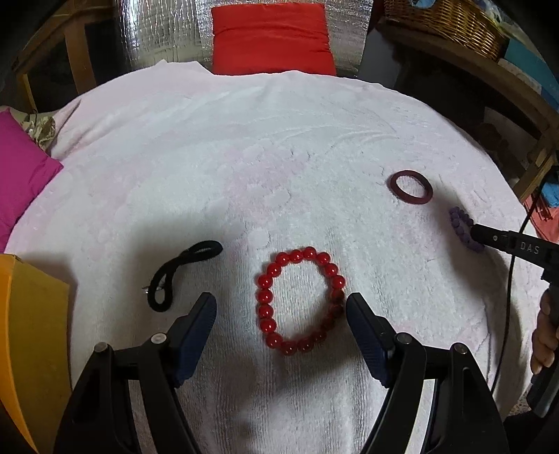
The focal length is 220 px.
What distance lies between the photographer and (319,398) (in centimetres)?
9.7

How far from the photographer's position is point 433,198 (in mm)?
186

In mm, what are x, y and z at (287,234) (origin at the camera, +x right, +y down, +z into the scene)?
(6, -4, 155)

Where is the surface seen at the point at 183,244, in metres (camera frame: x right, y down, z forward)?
(-0.072, 0.004, 0.150)

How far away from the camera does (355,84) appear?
1.378 ft

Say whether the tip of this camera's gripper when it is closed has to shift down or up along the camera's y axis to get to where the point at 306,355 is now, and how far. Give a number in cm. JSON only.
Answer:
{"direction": "down", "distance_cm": 3.2}

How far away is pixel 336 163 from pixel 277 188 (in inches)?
2.74

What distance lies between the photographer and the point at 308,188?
0.181 m

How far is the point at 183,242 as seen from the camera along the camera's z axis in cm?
15.2

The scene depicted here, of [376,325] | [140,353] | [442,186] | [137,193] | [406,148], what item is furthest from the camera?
[406,148]

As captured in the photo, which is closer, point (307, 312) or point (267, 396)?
point (267, 396)

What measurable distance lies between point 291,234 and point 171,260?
0.087m

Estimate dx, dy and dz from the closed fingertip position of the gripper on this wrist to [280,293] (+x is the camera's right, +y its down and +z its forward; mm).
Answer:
(1, -1, 1)

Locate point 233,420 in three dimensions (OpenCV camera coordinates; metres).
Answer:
(-0.026, 0.103, 0.088)

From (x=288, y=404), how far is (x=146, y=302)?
0.114 m

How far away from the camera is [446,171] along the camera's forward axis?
0.223 metres

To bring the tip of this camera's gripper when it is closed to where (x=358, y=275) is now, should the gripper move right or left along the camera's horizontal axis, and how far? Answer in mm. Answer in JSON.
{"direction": "right", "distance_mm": 55}

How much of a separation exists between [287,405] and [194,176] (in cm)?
20.0

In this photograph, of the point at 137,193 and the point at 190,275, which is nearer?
the point at 190,275

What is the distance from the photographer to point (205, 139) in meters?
0.223

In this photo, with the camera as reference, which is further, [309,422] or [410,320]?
[410,320]

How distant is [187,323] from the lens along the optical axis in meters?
0.084

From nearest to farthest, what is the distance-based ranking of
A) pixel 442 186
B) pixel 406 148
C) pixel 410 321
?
pixel 410 321
pixel 442 186
pixel 406 148

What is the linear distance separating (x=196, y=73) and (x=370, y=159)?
0.437 meters

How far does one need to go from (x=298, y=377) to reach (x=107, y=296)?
0.490ft

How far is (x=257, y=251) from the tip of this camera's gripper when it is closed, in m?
0.035

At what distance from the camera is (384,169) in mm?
200
